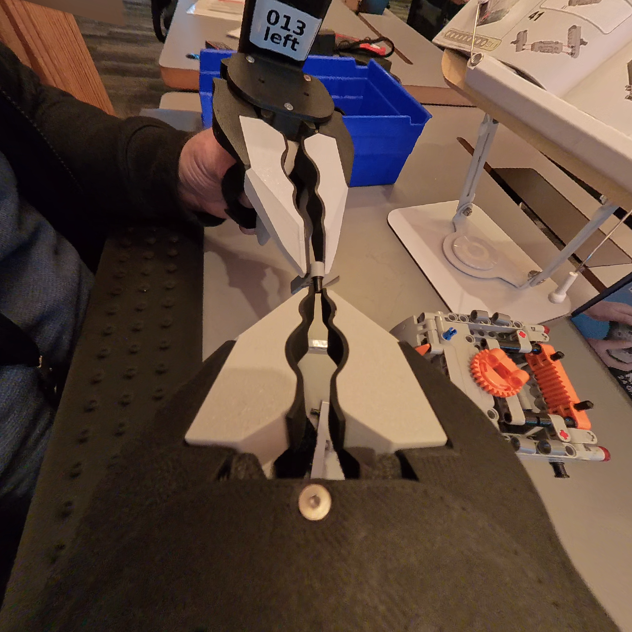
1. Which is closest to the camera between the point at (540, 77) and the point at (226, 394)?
The point at (226, 394).
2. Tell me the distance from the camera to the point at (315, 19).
0.166 m.
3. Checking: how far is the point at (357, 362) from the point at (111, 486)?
0.066 m.
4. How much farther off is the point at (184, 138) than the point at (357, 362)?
0.157 m.
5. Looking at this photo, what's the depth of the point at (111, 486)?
0.056 m.
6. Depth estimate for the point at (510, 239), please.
0.393 m.
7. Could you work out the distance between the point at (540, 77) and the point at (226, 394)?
0.326 m.
